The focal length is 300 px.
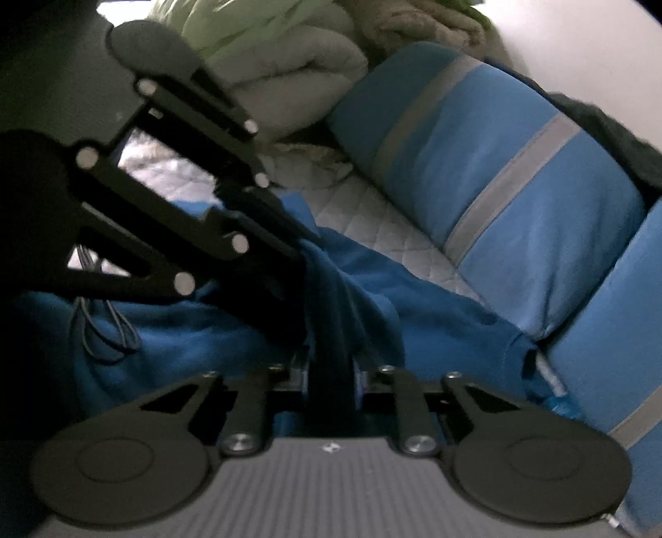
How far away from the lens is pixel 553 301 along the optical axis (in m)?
0.308

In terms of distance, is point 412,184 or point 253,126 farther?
point 412,184

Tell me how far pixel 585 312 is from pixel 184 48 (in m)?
0.456

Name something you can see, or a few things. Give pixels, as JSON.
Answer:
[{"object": "thin cable", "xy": [124, 348]}]

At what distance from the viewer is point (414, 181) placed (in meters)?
0.458

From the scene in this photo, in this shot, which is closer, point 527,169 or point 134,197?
point 134,197

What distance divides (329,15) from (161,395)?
2.113 ft

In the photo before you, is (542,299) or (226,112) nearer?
(226,112)

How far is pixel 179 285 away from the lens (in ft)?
0.266

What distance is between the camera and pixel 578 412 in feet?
0.752

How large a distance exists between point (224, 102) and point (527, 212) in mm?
377

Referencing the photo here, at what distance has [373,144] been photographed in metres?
0.504

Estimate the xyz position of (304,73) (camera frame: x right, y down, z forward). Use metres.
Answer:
(-0.045, -0.375, 0.467)

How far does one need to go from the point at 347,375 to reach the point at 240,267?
59 millimetres

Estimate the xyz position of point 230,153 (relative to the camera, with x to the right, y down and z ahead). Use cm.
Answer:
(-3.6, -4.7, 10.3)

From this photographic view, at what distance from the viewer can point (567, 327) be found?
1.006 ft

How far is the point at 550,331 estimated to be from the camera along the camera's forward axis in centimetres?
31.5

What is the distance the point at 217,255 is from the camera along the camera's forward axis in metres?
0.093
